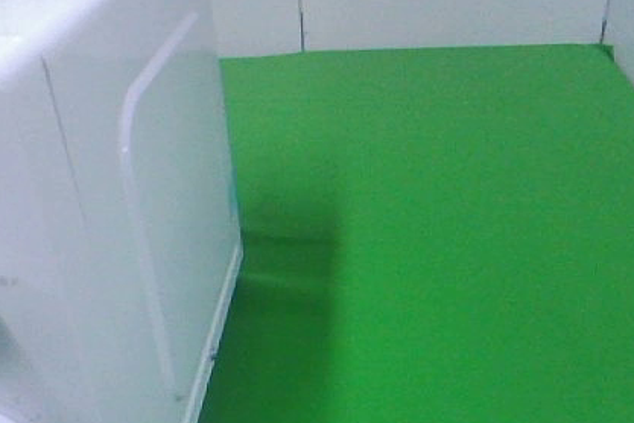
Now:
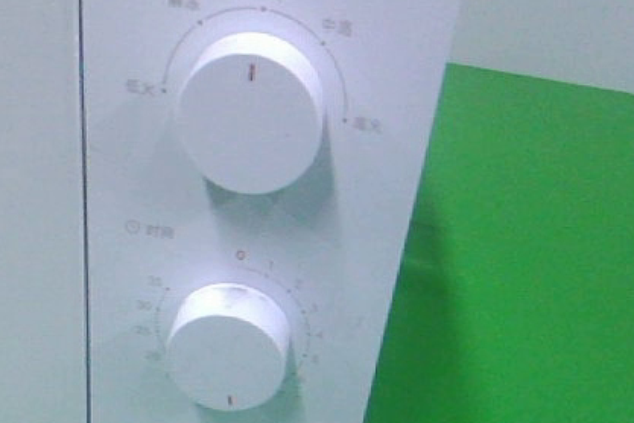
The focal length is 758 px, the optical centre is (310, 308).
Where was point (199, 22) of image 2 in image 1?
out of view
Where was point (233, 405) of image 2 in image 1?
out of view
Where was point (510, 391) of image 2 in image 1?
[364, 406]
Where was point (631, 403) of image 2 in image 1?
[484, 399]
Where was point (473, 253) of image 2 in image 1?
[366, 264]
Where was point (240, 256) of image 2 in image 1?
out of view
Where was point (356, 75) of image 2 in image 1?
out of view
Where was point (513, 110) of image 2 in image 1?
[450, 89]
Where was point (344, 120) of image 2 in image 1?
out of view
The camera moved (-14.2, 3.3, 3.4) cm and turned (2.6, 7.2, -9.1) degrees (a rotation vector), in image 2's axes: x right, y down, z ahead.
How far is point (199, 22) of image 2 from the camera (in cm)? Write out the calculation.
Same point in image 1: out of view, so can't triangulate
Depth by eye ~ 19.1 cm
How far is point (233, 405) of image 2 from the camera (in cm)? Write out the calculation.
Same point in image 1: out of view, so can't triangulate
Depth by eye ~ 23.0 cm
